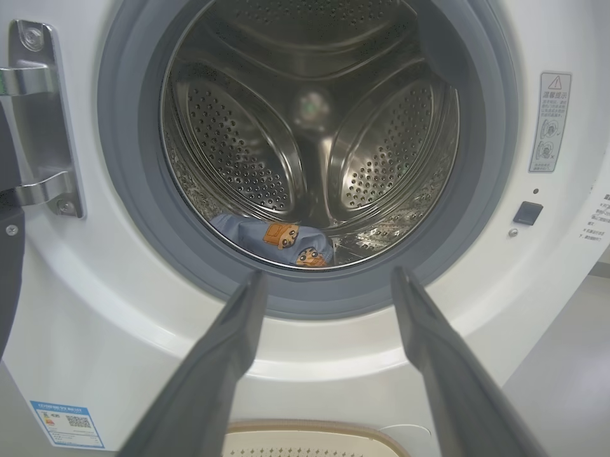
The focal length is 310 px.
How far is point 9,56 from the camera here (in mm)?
203

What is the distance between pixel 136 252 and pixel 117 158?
87 millimetres

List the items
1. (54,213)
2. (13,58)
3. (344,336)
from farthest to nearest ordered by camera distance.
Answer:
1. (344,336)
2. (54,213)
3. (13,58)

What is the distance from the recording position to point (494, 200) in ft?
0.864

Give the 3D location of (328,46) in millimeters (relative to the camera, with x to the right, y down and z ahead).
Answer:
(34, -270, 450)

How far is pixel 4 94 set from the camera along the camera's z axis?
0.193 metres

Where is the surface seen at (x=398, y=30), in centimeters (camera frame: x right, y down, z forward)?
(13.7, -29.2, 43.2)

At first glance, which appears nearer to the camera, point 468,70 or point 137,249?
point 468,70

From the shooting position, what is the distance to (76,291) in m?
0.288

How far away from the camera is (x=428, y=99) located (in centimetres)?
52.2

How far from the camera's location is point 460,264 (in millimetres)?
303

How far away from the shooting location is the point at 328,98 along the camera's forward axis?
508 mm

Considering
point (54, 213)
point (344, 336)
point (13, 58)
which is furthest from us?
point (344, 336)

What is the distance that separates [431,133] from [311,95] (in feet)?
0.770

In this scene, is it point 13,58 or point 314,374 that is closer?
point 13,58

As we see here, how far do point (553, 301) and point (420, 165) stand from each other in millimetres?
353

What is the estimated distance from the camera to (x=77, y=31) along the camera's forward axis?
202 millimetres

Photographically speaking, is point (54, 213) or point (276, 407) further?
point (276, 407)

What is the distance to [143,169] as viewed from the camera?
253mm

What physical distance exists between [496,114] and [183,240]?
0.931 ft

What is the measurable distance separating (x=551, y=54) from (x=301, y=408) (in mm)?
438

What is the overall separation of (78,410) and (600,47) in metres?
0.619

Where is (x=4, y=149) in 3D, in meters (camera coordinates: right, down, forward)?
(-0.183, -0.048, 0.197)
